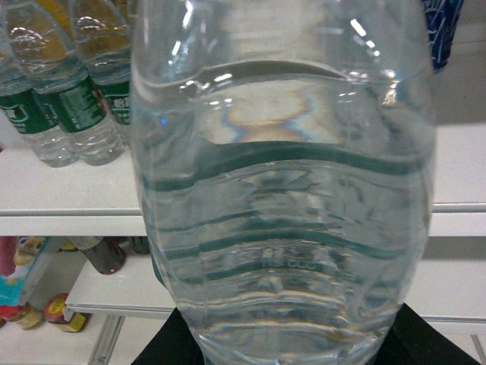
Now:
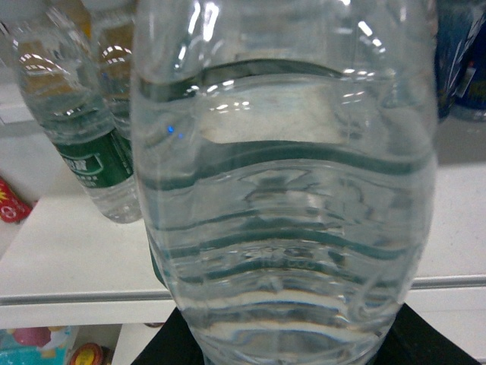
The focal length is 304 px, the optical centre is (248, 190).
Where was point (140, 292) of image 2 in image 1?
[49, 210]
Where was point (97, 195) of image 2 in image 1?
[29, 140]
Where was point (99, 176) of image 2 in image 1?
[26, 124]
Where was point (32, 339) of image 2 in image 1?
[0, 269]
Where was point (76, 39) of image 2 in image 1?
out of view
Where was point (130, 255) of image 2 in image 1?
[51, 187]
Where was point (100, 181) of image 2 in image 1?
[28, 128]
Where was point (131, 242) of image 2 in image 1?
[56, 180]
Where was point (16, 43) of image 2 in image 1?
out of view
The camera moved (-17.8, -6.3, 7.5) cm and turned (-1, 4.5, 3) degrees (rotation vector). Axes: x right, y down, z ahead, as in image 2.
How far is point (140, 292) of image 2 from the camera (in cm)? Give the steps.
Match in image 1: (49, 210)
Lens distortion: small
With the camera's turn undone = (49, 210) rotated by (1, -4.5, -3) degrees = (15, 217)
Shift in x = 15 - 140 = -125 px
Pixels from centre = 15 - 248 = -233 px
Depth = (focal length * move right - pixels from centre * move ahead) / shift = (304 * (-17.8) - (-233) * 7.5) / (-125) = (-5411.2 - (-1747.5)) / (-125) = -3663.7 / (-125) = 29.3 cm
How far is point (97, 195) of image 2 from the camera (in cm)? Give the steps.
Match in image 1: (29, 140)
Lens distortion: small
With the camera's turn undone = (29, 140) rotated by (1, -4.5, -3) degrees = (-13, 144)
Shift in x = -13 - 97 = -110 px
Pixels from centre = -13 - 248 = -261 px
Depth = (focal length * move right - pixels from centre * move ahead) / shift = (304 * (-17.8) - (-261) * 7.5) / (-110) = (-5411.2 - (-1957.5)) / (-110) = -3453.7 / (-110) = 31.4 cm
